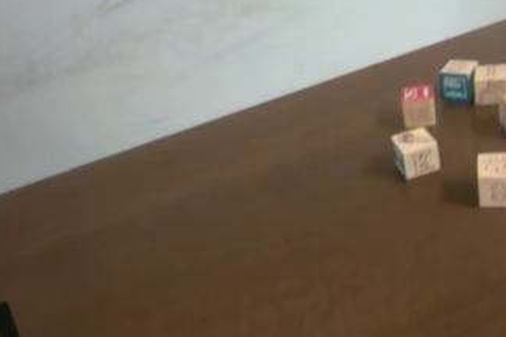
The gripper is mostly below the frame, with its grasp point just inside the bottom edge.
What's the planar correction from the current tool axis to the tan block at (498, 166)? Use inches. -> Go 6.7 in right and 4.2 in down.
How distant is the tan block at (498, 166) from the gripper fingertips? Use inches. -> About 13.0 in from the tan block at (498, 166).
